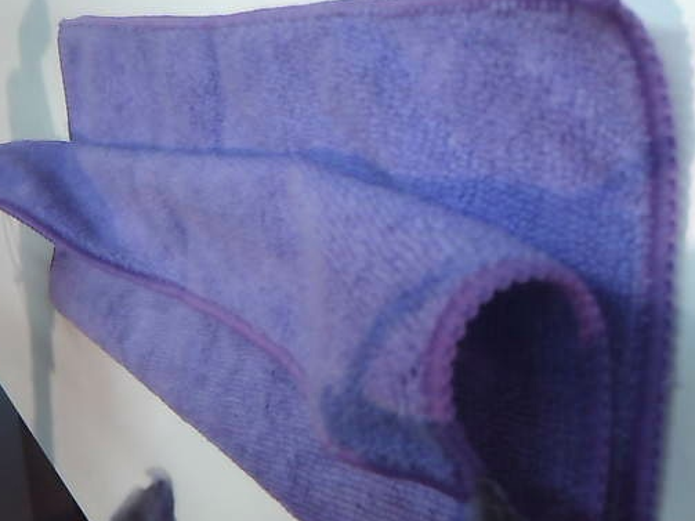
How far ahead of the fingertips, along the approach axis, is the purple fuzzy microfiber cloth located at column 365, row 227? I need it in centimeters.
Projected onto the approach axis, the distance from the fingertips to the purple fuzzy microfiber cloth located at column 365, row 227 comes to 5.2cm.
How far left or right of the fingertips is the purple fuzzy microfiber cloth located at column 365, row 227? I need it in centimeters.
The side-to-side move that centers the gripper on the purple fuzzy microfiber cloth located at column 365, row 227 is 0.4cm to the right.
